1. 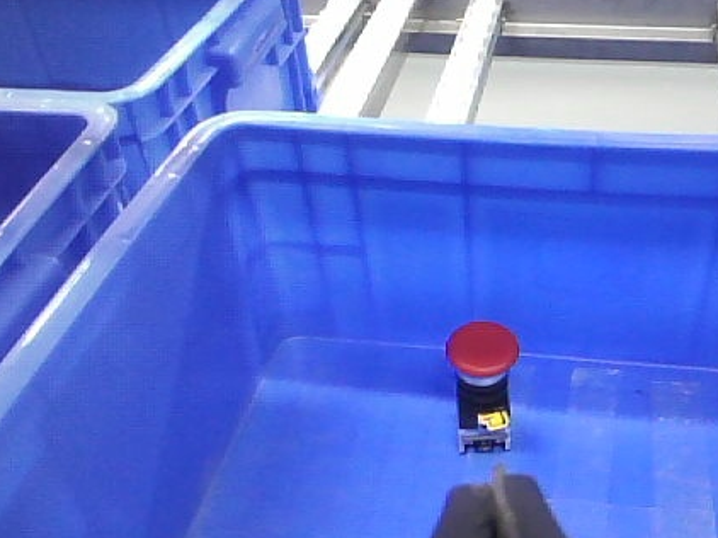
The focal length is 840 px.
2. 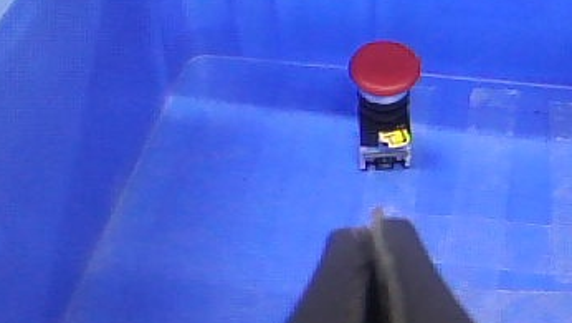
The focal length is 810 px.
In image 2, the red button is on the right.
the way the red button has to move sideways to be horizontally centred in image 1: left.
